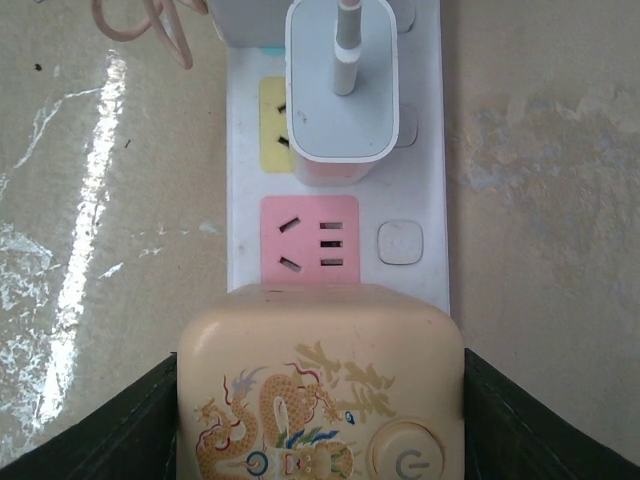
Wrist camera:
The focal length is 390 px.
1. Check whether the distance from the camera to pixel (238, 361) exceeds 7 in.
no
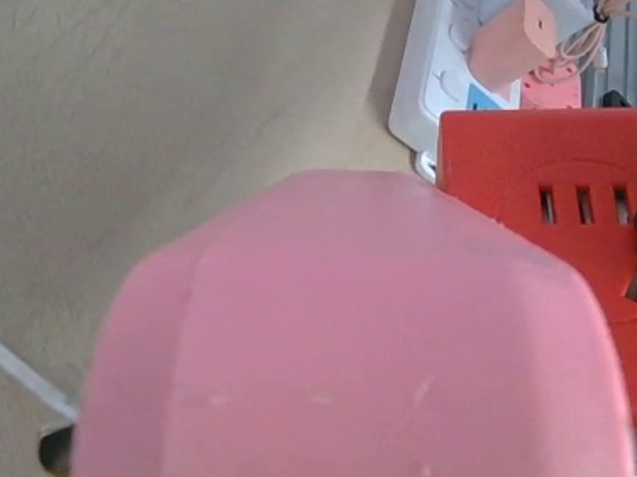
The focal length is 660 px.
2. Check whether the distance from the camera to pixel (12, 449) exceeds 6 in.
yes
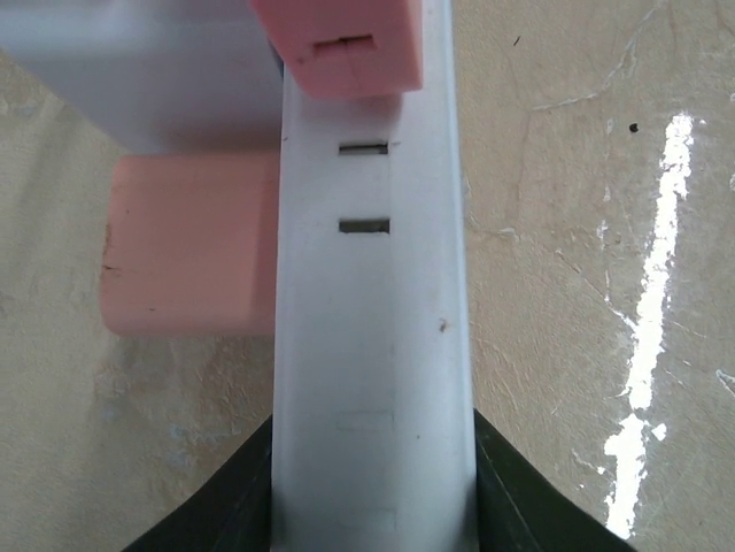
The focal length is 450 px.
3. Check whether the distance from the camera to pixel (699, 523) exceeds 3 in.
yes
